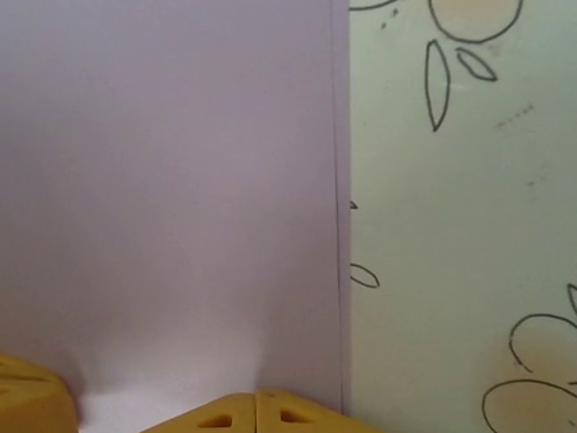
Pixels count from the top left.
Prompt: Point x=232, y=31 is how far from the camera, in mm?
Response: 75mm

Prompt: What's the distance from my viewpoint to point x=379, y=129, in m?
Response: 0.069m

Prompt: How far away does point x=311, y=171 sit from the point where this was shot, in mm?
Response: 75mm

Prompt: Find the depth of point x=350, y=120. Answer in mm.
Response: 71mm

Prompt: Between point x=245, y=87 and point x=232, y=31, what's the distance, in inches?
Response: 0.3in

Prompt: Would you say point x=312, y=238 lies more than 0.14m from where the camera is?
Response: no

